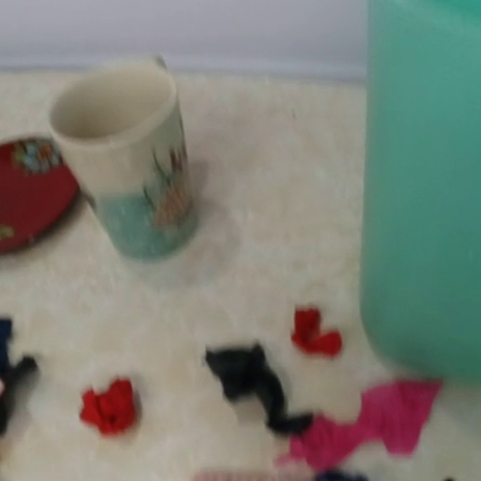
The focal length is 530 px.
the beige cup located at (116, 121) width across	8 cm.
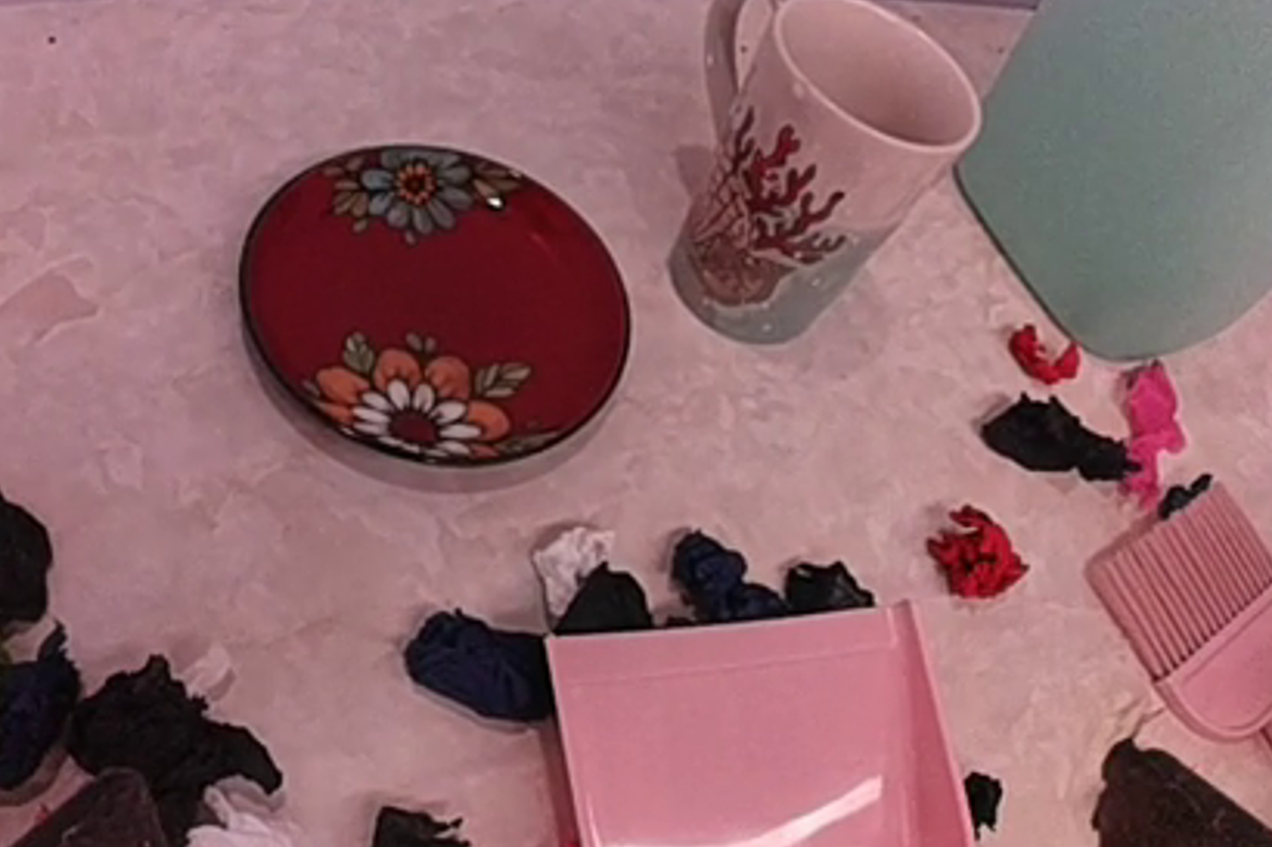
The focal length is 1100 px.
the floral red plate located at (435, 305) width across	16 cm.
